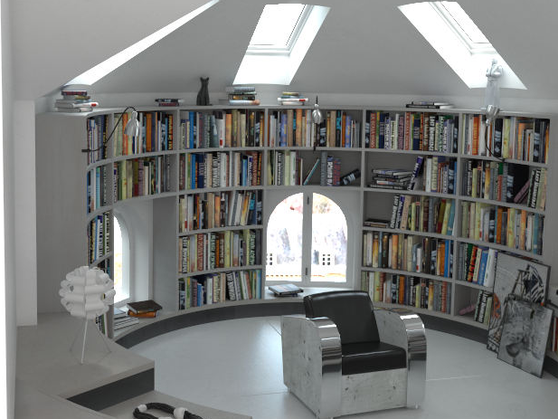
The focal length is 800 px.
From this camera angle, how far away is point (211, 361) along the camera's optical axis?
6.66m

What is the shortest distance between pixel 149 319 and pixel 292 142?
2.15m

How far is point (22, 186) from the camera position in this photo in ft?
16.6

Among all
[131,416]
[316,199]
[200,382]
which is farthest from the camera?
[316,199]

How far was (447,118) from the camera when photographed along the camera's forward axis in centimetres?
744

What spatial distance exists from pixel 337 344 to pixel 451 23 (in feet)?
10.3

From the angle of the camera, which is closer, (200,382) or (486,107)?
(200,382)

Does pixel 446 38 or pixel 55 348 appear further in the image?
pixel 446 38

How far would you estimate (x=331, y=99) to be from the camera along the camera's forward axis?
26.2 ft

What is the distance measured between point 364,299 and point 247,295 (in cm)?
191

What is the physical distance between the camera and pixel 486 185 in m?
7.21

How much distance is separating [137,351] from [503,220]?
11.0 ft

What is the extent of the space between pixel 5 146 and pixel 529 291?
16.5ft

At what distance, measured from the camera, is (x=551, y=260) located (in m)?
6.69

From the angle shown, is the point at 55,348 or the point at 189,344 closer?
the point at 55,348

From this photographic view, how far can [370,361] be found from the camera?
5684mm

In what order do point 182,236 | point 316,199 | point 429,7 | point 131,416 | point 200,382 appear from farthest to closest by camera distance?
point 316,199
point 182,236
point 429,7
point 200,382
point 131,416

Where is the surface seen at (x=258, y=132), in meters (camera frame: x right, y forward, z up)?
(-0.20, 7.61, 0.73)

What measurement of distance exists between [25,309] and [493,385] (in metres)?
3.56

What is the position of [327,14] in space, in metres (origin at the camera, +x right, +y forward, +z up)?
(0.42, 6.79, 1.66)

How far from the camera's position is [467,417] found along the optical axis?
579 cm

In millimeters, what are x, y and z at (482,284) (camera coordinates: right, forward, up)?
(1796, 7333, -657)

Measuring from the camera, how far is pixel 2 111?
2494mm
